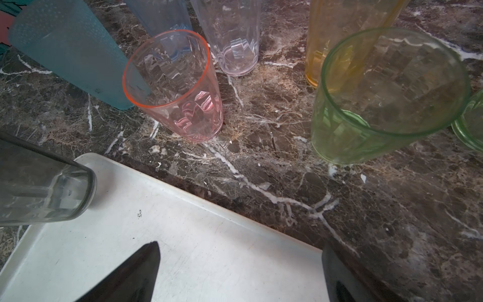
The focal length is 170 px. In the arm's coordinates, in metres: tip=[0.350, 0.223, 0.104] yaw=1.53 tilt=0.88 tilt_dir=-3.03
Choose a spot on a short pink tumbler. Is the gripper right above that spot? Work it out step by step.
Short pink tumbler: pixel (170, 83)
Spot straight below the gripper: (253, 243)
Gap right in the picture ≈ -0.087 m
Gap up in the picture ≈ 0.163 m
Picture right, in the arm's axes = (cos(yaw), sin(yaw)) = (cos(1.53), sin(1.53)) = (0.041, 0.999)
Picture up, in the arm's axes = (-sin(yaw), cos(yaw)) = (-0.999, 0.041)
Move = gap right × picture right + gap up × picture up = -0.087 × (0.041, 0.999) + 0.163 × (-0.999, 0.041) = (-0.166, -0.080) m
New position = tip + move = (0.350, 0.223) + (-0.166, -0.080) = (0.184, 0.143) m
Distance to move = √((-0.166)² + (-0.080)²) = 0.184 m
Lined up (within 0.02 m)? 0.184 ≥ 0.02, so no
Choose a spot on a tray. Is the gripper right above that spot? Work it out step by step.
Tray: pixel (227, 259)
Spot straight below the gripper: (253, 243)
Gap right in the picture ≈ -0.027 m
Gap up in the picture ≈ -0.014 m
Picture right, in the arm's axes = (cos(yaw), sin(yaw)) = (cos(1.53), sin(1.53)) = (0.041, 0.999)
Picture up, in the arm's axes = (-sin(yaw), cos(yaw)) = (-0.999, 0.041)
Move = gap right × picture right + gap up × picture up = -0.027 × (0.041, 0.999) + (-0.014) × (-0.999, 0.041) = (0.013, -0.028) m
New position = tip + move = (0.350, 0.223) + (0.013, -0.028) = (0.363, 0.195) m
Distance to move = √(0.013² + (-0.028)²) = 0.031 m
Lined up (within 0.02 m)? 0.031 ≥ 0.02, so no
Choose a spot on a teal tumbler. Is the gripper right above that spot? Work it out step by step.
Teal tumbler: pixel (56, 32)
Spot straight below the gripper: (253, 243)
Gap right in the picture ≈ -0.166 m
Gap up in the picture ≈ 0.173 m
Picture right, in the arm's axes = (cos(yaw), sin(yaw)) = (cos(1.53), sin(1.53)) = (0.041, 0.999)
Picture up, in the arm's axes = (-sin(yaw), cos(yaw)) = (-0.999, 0.041)
Move = gap right × picture right + gap up × picture up = -0.166 × (0.041, 0.999) + 0.173 × (-0.999, 0.041) = (-0.180, -0.159) m
New position = tip + move = (0.350, 0.223) + (-0.180, -0.159) = (0.170, 0.064) m
Distance to move = √((-0.180)² + (-0.159)²) = 0.240 m
Lined up (within 0.02 m)? 0.240 ≥ 0.02, so no
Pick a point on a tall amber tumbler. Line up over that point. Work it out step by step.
Tall amber tumbler: pixel (339, 18)
Spot straight below the gripper: (253, 243)
Gap right in the picture ≈ 0.087 m
Gap up in the picture ≈ 0.161 m
Picture right, in the arm's axes = (cos(yaw), sin(yaw)) = (cos(1.53), sin(1.53)) = (0.041, 0.999)
Picture up, in the arm's axes = (-sin(yaw), cos(yaw)) = (-0.999, 0.041)
Move = gap right × picture right + gap up × picture up = 0.087 × (0.041, 0.999) + 0.161 × (-0.999, 0.041) = (-0.157, 0.094) m
New position = tip + move = (0.350, 0.223) + (-0.157, 0.094) = (0.193, 0.317) m
Distance to move = √((-0.157)² + 0.094²) = 0.183 m
Lined up before the move (within 0.02 m)? 0.183 ≥ 0.02, so no
